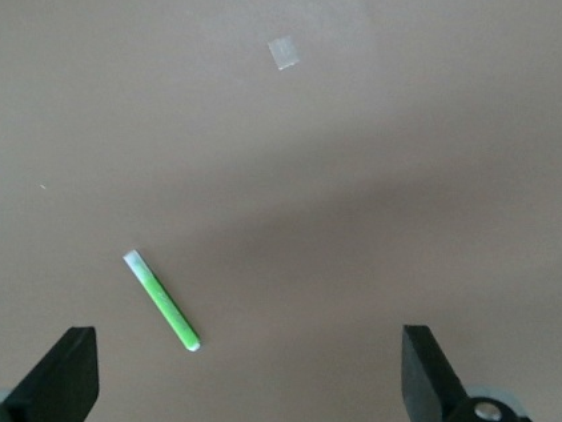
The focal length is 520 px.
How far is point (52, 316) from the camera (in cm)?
58.7
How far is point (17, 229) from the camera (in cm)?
57.2
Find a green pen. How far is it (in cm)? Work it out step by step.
Location: (161, 298)
Opposite edges: (128, 253), (197, 349)
Apparent span = sqrt((197 - 128)^2 + (349 - 253)^2) = 118 px
True span ≈ 13.4 cm
Distance from the camera = focal length * true span / apparent span = 520 * 13.4 / 118 = 59.1 cm
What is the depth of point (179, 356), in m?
0.588
